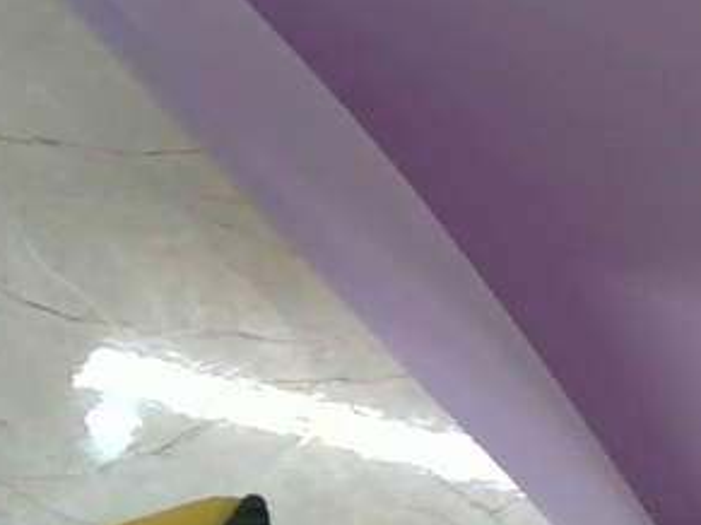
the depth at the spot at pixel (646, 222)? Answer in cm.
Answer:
12.3 centimeters
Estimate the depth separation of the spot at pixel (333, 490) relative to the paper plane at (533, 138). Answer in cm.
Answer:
2.2 centimeters
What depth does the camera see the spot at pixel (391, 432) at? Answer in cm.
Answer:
13.9 centimeters
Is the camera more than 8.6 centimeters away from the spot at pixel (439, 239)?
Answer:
yep
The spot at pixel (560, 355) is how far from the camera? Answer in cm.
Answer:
13.0 centimeters
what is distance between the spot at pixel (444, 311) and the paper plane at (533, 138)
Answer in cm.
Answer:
2.7 centimeters
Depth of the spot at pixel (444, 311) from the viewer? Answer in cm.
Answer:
13.0 centimeters
